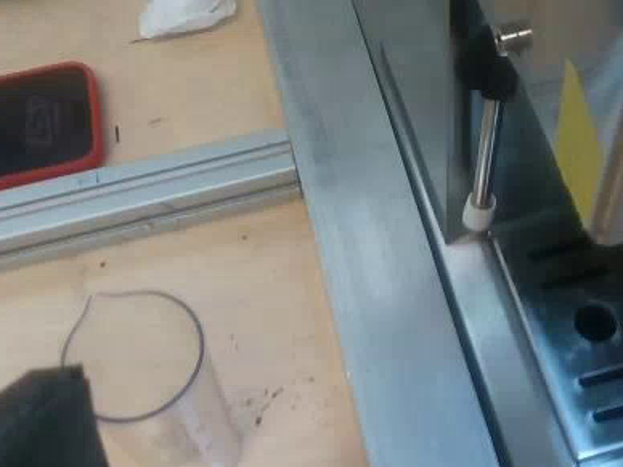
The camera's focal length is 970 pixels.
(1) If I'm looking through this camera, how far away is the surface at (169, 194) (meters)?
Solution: The surface at (169, 194) sits about 0.502 meters away.
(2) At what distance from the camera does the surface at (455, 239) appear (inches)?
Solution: It's roughly 17.3 inches from the lens.
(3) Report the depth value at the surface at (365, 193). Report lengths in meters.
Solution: 0.460 meters, roughly.
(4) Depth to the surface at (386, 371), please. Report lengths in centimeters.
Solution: Depth: 41.3 centimeters.
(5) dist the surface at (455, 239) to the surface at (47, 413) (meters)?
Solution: I get 0.345 meters.
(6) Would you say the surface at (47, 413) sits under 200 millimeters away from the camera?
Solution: Yes.
